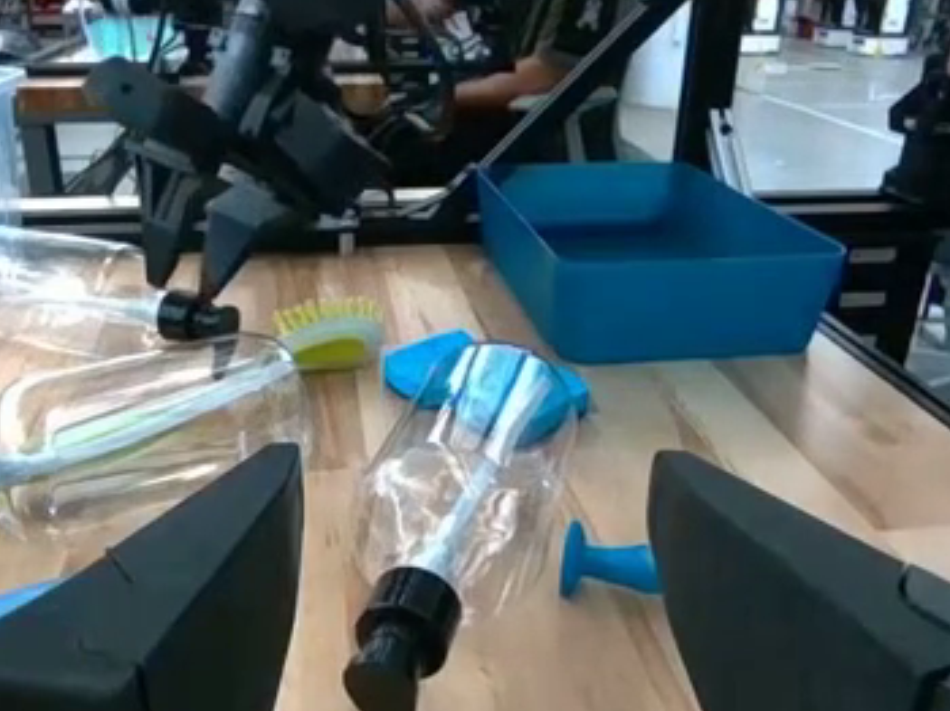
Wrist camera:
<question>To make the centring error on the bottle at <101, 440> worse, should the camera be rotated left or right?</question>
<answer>right</answer>
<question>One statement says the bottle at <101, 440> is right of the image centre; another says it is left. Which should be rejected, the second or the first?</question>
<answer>the first</answer>
